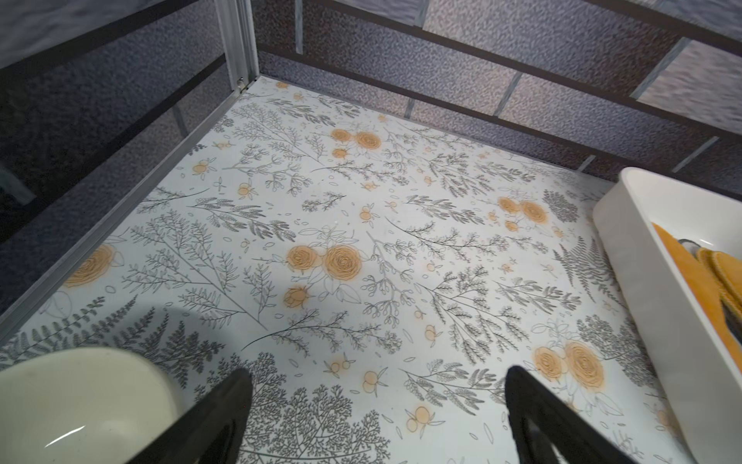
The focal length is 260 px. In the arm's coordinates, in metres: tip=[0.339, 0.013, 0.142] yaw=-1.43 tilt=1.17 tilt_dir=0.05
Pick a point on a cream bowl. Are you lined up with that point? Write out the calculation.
Cream bowl: pixel (80, 405)
Where the gripper would land if it went straight down: (340, 420)
Offset right in the image: about -0.147 m
Offset up in the image: about 0.001 m
Image right, in the arm's axes = (cos(yaw), sin(yaw)) = (cos(-1.43), sin(-1.43)) = (0.140, -0.990)
Image up, in the arm's axes = (-sin(yaw), cos(yaw)) = (0.990, 0.140)
Move = offset right * image right + offset up * image up = -0.147 * (0.140, -0.990) + 0.001 * (0.990, 0.140) = (-0.020, 0.146) m
New position = tip + move = (0.339, 0.013) + (-0.020, 0.146) = (0.319, 0.159) m
Distance to move = sqrt((-0.020)^2 + 0.146^2) = 0.147 m
Lined up (within 0.02 m)? 0.147 >= 0.02, so no
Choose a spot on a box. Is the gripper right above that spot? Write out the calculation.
Box: pixel (643, 248)
Where the gripper would land if it went straight down: (340, 420)
Offset right in the image: about 0.324 m
Offset up in the image: about 0.149 m
Image right, in the arm's axes = (cos(yaw), sin(yaw)) = (cos(-1.43), sin(-1.43)) = (0.140, -0.990)
Image up, in the arm's axes = (-sin(yaw), cos(yaw)) = (0.990, 0.140)
Move = offset right * image right + offset up * image up = 0.324 * (0.140, -0.990) + 0.149 * (0.990, 0.140) = (0.193, -0.300) m
New position = tip + move = (0.339, 0.013) + (0.193, -0.300) = (0.532, -0.287) m
Distance to move = sqrt(0.193^2 + (-0.300)^2) = 0.357 m
Lined up (within 0.02 m)? 0.357 >= 0.02, so no
